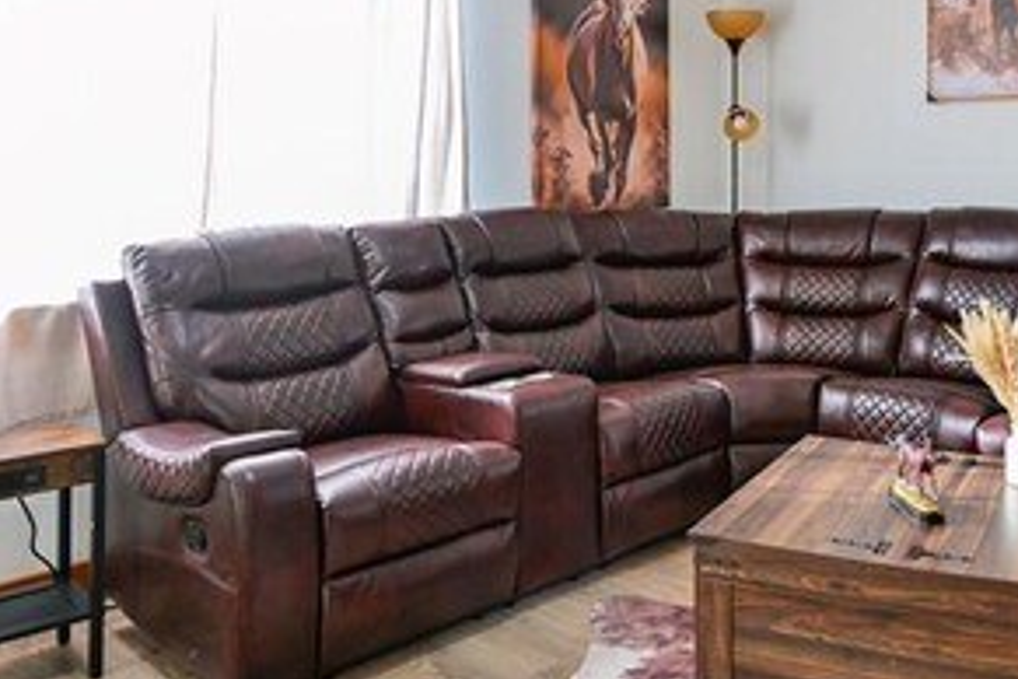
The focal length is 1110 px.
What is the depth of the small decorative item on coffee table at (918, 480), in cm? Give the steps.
Edges: (911, 435), (924, 523)
Physical size ≈ 19.5 cm
Size in the image = √((924 - 911)² + (523 - 435)²) = 89 px
Depth = focal length × physical size / size in the image = 1110 × 19.5 / 89 = 243.2 cm
